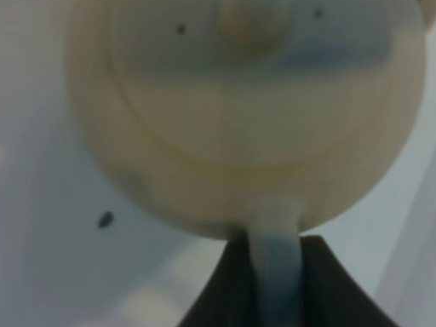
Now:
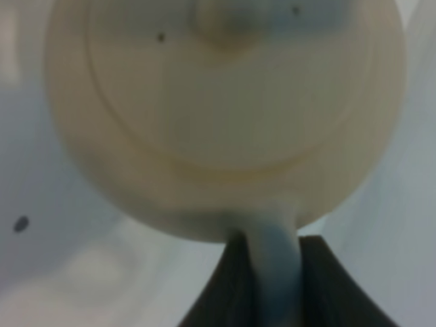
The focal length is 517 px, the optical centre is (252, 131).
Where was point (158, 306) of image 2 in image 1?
hidden
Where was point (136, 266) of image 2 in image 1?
hidden
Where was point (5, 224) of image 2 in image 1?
[94, 219]
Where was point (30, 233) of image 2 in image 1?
[117, 230]
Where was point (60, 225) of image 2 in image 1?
[147, 223]
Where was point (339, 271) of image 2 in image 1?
on the gripper
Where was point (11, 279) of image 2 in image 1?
[98, 279]
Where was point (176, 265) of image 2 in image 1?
hidden
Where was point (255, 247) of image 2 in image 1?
on the gripper
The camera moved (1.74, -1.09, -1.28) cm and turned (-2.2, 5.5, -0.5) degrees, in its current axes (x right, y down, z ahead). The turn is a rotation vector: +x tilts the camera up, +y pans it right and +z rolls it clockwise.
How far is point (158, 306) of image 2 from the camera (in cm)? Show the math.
In image 1: hidden, so can't triangulate
Estimated depth ≈ 29.2 cm
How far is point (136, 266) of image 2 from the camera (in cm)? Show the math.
In image 1: hidden, so can't triangulate
Estimated depth ≈ 26.5 cm
